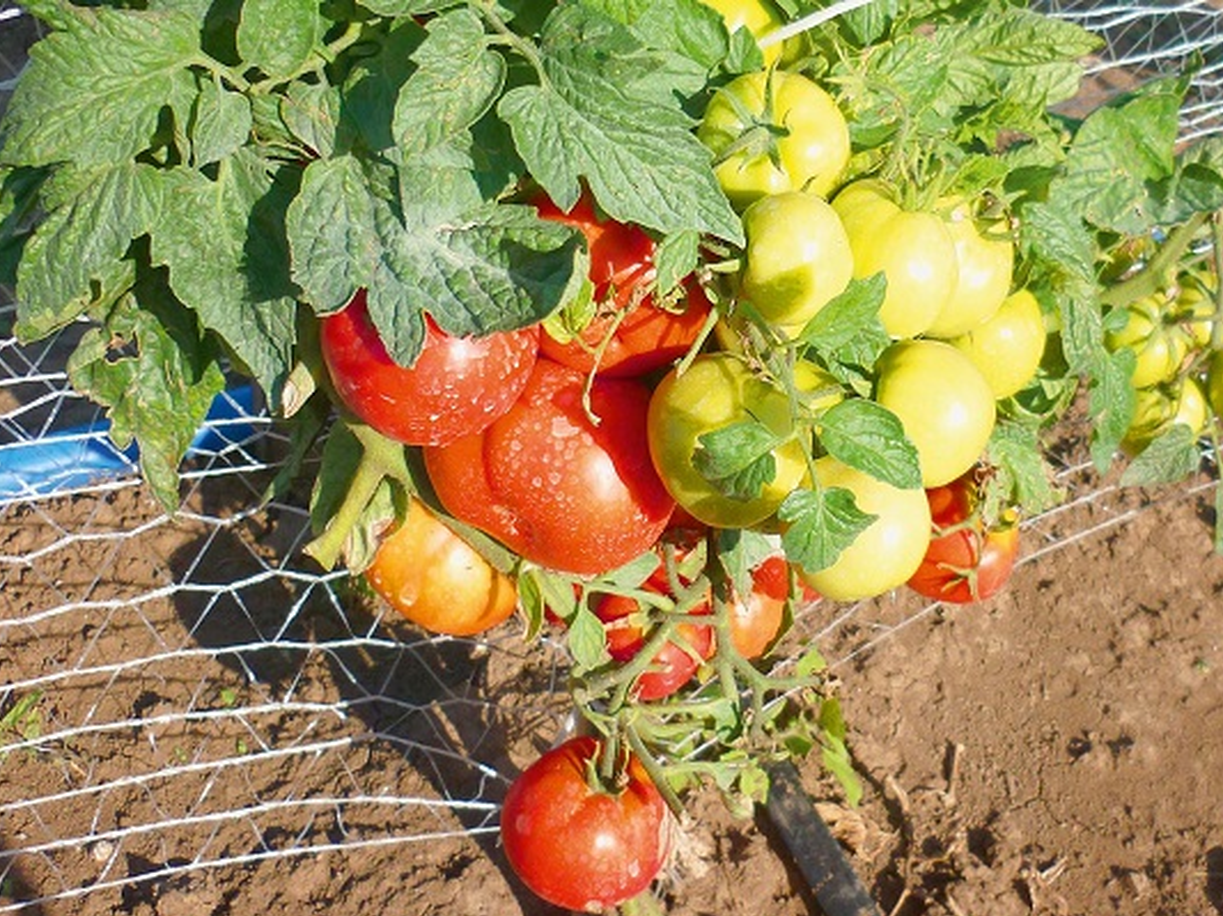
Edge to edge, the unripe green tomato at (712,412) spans six centimetres.
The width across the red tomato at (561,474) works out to nine centimetres.
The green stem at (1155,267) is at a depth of eighty-nine centimetres.
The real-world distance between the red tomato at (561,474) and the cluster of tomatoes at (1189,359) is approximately forty-one centimetres.
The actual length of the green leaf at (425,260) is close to ten centimetres.
